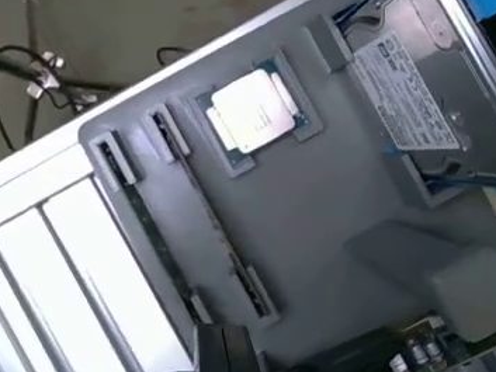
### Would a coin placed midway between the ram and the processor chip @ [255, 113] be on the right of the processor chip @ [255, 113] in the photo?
no

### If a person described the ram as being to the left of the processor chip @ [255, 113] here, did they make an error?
no

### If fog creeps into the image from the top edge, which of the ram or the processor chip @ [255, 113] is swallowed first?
the processor chip

